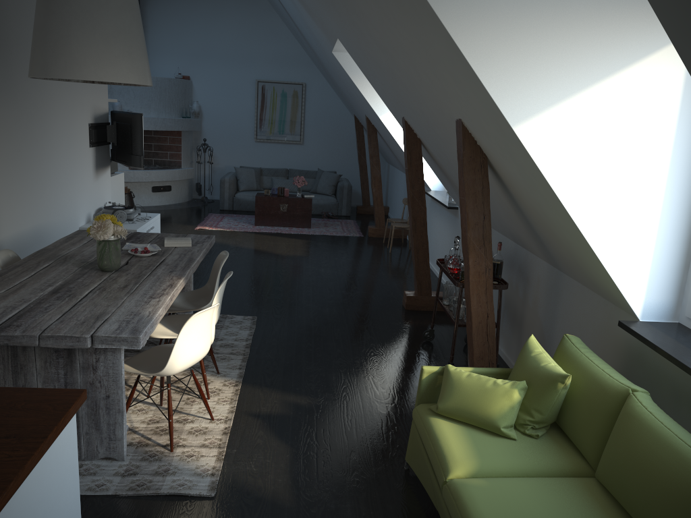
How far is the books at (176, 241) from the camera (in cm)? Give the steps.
Edges: (164, 241), (191, 241)
True span ≈ 21.9 cm
Apparent span = 191 - 164 = 27 px
Focal length ≈ 600 px
Distance from the camera = focal length · true span / apparent span = 600 · 21.9 / 27 = 486.7 cm
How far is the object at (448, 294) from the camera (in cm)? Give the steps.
Edges: (449, 281), (444, 304)
True span ≈ 19.5 cm
Apparent span = √((449 - 444)² + (304 - 281)²) = 24 px
Distance from the camera = focal length · true span / apparent span = 600 · 19.5 / 24 = 487.5 cm
